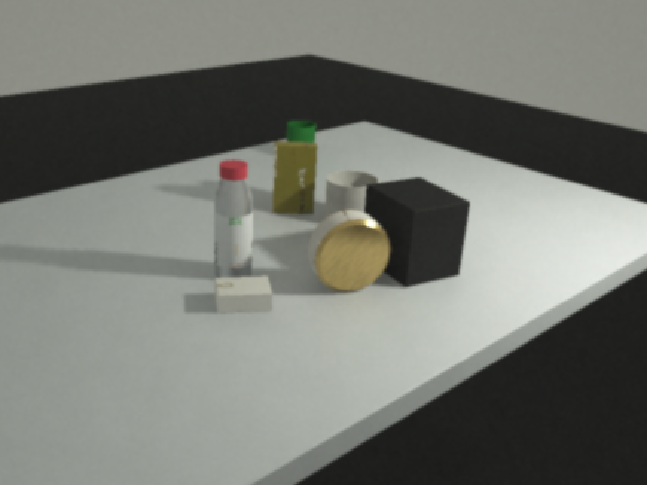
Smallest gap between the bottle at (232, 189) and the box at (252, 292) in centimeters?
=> 3.2 centimeters
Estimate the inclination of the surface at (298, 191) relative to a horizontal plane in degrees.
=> 90 degrees
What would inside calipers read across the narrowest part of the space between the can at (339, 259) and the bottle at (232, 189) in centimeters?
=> 6.4 centimeters
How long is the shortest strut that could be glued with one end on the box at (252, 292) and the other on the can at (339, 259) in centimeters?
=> 5.0 centimeters
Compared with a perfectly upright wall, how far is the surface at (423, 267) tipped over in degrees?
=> 0 degrees
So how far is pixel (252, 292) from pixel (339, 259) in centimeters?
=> 10.1 centimeters
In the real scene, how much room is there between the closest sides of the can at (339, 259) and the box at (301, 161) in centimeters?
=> 19.3 centimeters
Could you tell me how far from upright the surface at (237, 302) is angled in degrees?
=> 2 degrees
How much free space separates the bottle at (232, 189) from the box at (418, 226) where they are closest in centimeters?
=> 13.8 centimeters
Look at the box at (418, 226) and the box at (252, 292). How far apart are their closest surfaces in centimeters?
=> 14.6 centimeters
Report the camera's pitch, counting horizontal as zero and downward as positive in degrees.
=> 24 degrees
